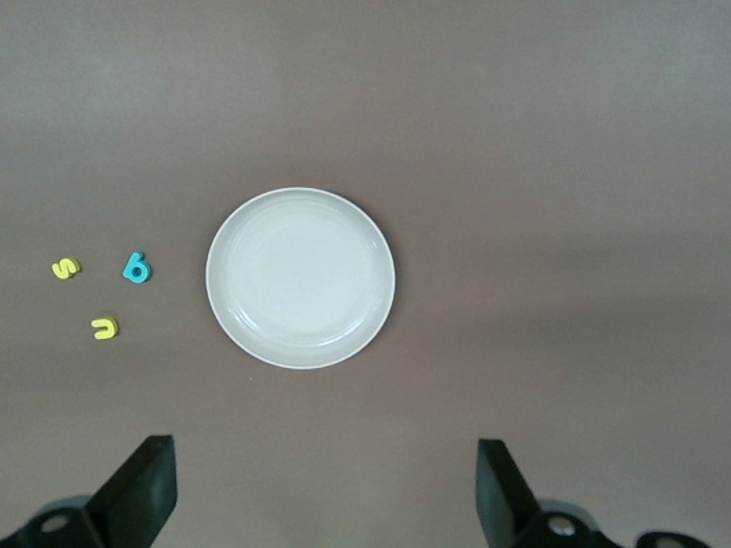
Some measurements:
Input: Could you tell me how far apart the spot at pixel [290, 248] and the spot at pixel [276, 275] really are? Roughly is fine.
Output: About 4 cm.
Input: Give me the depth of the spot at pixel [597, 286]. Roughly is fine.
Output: About 56 cm.
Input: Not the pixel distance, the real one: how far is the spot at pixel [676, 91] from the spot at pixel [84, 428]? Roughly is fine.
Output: About 76 cm.
